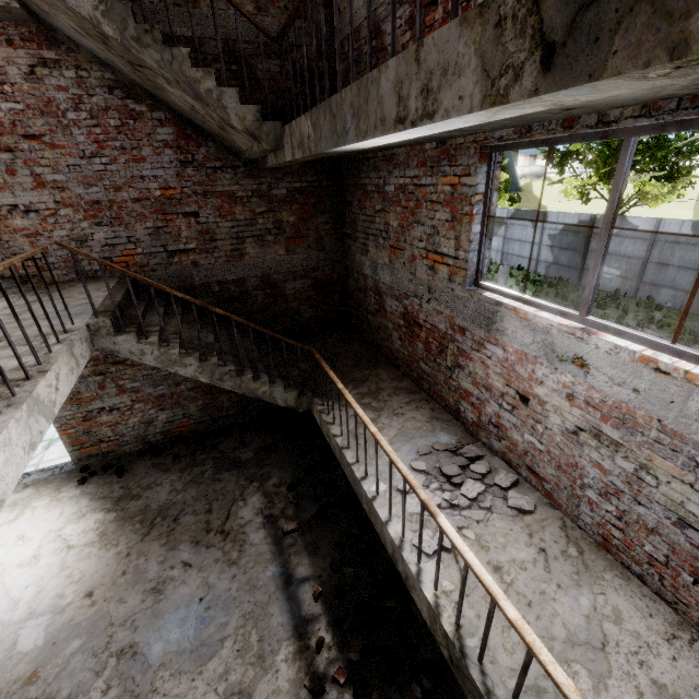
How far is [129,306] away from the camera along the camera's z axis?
4.95m

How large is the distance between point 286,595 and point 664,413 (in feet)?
14.9

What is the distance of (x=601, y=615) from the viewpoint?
2582 mm

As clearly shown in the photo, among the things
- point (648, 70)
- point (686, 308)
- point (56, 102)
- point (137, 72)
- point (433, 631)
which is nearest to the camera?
point (648, 70)

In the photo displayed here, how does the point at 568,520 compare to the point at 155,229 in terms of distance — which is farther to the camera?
the point at 155,229

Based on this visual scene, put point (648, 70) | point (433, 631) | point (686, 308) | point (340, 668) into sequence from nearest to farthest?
point (648, 70)
point (433, 631)
point (340, 668)
point (686, 308)

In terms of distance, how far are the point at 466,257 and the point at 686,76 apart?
296cm

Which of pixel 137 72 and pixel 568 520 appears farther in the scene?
pixel 137 72

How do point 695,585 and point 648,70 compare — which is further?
point 695,585

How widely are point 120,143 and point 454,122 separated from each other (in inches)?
222

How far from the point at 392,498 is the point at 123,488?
528 cm

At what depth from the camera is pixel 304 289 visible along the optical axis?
7.12 metres

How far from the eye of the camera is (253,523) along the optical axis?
5.47 m

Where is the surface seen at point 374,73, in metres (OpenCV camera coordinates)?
(0.13, -1.50, 1.90)

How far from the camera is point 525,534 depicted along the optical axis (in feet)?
10.4

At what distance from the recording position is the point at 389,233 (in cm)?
530

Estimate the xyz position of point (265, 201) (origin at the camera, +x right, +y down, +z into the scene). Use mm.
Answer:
(-1484, -2628, 6207)

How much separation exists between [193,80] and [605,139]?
359cm

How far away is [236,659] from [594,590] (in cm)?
376

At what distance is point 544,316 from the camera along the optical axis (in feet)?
10.2

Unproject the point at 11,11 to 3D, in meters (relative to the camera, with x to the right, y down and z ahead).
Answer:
(-3.93, -3.93, 4.07)

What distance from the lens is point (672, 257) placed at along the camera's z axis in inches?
604

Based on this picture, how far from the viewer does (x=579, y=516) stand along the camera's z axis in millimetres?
3182
